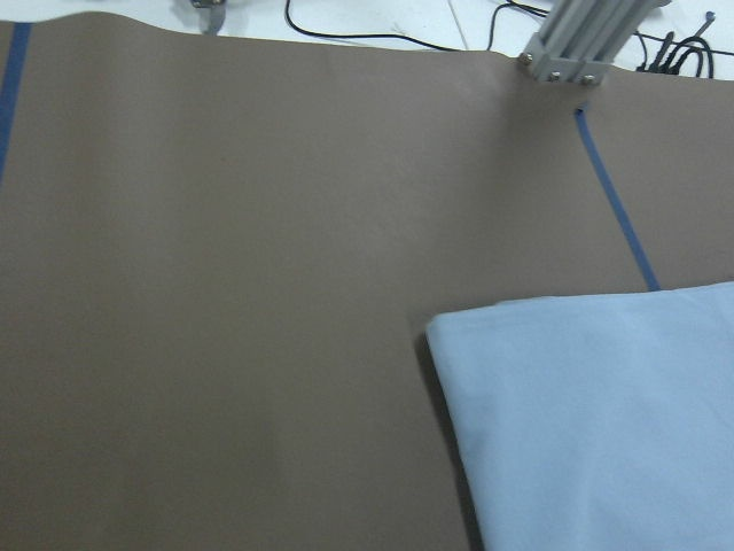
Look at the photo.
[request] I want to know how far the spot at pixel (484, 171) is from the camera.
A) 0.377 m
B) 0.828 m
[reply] A)
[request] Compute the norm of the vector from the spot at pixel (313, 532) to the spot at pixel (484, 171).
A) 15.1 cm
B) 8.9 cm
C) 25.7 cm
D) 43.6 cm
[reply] C)
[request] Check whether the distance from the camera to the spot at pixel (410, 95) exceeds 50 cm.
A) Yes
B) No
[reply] B)
